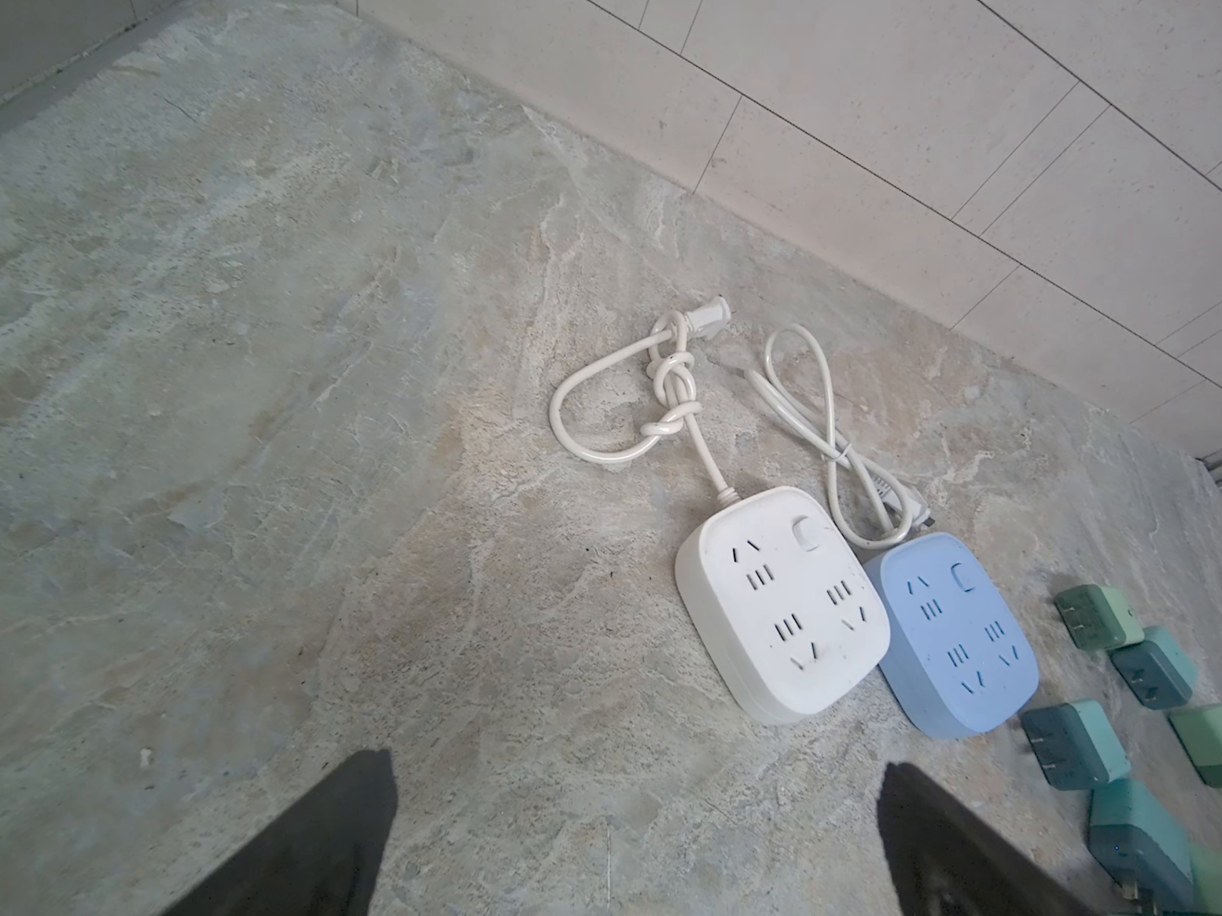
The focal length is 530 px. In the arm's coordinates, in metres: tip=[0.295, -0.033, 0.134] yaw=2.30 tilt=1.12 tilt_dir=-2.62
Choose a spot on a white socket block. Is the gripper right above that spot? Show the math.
White socket block: at (776, 590)
Going straight down, the gripper lands at: (490, 830)
Offset right in the image ≈ 0.117 m
Offset up in the image ≈ 0.091 m
Image right, in the arm's axes = (cos(yaw), sin(yaw)) = (cos(2.30), sin(2.30)) = (-0.666, 0.746)
Image up, in the arm's axes = (-sin(yaw), cos(yaw)) = (-0.746, -0.666)
Move = offset right * image right + offset up * image up = 0.117 * (-0.666, 0.746) + 0.091 * (-0.746, -0.666) = (-0.146, 0.027) m
Goal = tip + move = (0.295, -0.033) + (-0.146, 0.027) = (0.149, -0.006) m
Length of the move = sqrt((-0.146)^2 + 0.027^2) = 0.148 m
Lined up (within 0.02 m)? 0.148 >= 0.02, so no
